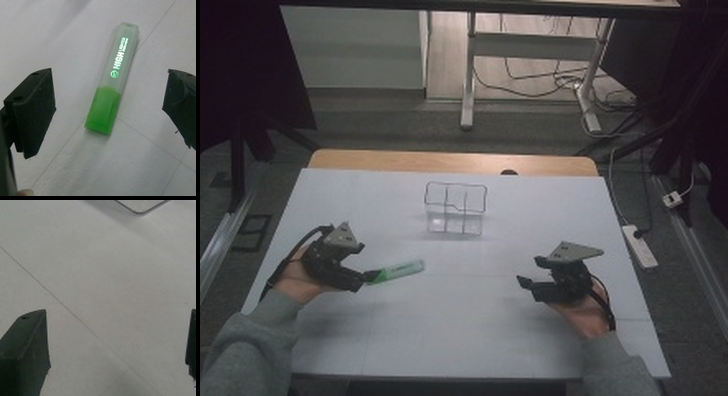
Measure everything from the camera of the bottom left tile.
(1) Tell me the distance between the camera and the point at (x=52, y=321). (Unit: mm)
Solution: 167 mm
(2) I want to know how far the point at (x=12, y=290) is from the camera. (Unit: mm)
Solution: 182 mm
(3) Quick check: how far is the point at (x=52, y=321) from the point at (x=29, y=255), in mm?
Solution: 63 mm
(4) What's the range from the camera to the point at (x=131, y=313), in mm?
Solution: 171 mm
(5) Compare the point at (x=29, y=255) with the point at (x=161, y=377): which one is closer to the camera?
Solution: the point at (x=161, y=377)
